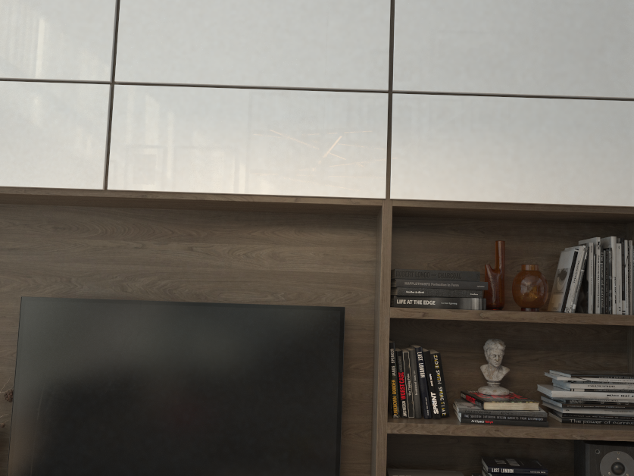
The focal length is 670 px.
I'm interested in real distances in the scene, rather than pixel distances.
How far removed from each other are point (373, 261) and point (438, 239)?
0.90 feet

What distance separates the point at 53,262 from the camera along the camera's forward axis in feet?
8.89

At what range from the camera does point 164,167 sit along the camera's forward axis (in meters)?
2.39

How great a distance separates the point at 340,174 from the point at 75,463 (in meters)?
1.44

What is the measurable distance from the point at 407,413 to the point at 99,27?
5.84ft

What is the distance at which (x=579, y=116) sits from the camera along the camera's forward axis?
2.37 meters

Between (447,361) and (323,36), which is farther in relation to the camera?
(447,361)

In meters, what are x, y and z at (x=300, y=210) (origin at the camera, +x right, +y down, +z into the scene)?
(-0.06, -0.11, 2.60)

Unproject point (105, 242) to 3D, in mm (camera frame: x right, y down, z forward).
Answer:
(-844, 16, 2712)

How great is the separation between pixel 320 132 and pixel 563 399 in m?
1.31

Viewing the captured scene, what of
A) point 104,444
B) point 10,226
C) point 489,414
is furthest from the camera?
point 10,226

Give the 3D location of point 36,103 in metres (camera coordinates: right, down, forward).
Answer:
(-1.00, -0.48, 2.42)

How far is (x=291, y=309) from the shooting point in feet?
8.32

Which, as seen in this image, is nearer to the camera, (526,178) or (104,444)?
(526,178)

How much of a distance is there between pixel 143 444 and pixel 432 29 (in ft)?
6.07

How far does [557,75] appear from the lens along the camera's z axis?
2.38 m

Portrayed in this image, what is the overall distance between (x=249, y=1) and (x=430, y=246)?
45.7 inches

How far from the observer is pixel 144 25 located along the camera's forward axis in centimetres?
244

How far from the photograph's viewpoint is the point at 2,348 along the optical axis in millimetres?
2686

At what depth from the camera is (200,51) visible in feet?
7.95

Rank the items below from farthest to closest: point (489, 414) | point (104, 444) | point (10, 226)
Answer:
1. point (10, 226)
2. point (104, 444)
3. point (489, 414)

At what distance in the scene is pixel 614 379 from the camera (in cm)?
238

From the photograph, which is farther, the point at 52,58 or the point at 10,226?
the point at 10,226
